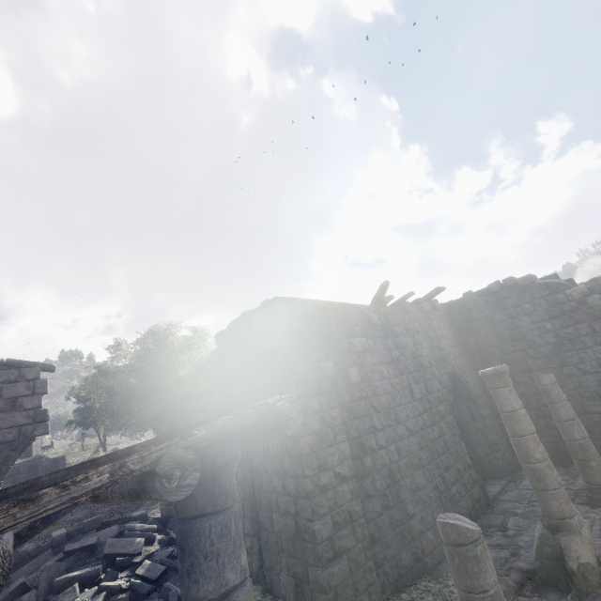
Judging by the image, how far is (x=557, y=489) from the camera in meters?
5.99

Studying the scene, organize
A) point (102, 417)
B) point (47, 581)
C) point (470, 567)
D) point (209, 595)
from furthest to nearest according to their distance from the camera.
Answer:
1. point (102, 417)
2. point (47, 581)
3. point (470, 567)
4. point (209, 595)

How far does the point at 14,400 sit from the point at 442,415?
13.2 meters

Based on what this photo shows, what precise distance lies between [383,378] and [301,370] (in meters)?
3.37

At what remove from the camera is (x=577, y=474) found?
383 inches

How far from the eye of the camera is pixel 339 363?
7988 mm

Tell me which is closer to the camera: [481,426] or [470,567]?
[470,567]

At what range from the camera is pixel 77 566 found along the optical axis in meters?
8.82

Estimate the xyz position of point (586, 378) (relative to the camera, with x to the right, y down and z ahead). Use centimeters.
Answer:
(978, 268, 1027)

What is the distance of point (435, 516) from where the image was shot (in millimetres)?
7840

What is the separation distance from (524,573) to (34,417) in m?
13.0

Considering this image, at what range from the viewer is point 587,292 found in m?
10.3

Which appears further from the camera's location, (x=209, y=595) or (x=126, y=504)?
(x=126, y=504)

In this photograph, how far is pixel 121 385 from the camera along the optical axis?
16.1 meters

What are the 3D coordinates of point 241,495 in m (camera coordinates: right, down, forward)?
(-1.70, 5.63, 8.68)

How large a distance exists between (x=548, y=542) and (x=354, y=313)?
6352 mm

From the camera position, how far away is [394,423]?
8359 mm

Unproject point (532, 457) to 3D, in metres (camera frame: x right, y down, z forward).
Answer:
(4.80, 3.25, 6.20)

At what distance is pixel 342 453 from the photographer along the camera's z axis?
6.48m

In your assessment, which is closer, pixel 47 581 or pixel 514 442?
pixel 514 442

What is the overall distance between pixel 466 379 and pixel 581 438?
376cm

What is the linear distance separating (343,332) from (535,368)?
834cm

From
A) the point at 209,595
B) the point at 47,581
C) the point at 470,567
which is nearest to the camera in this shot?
the point at 209,595
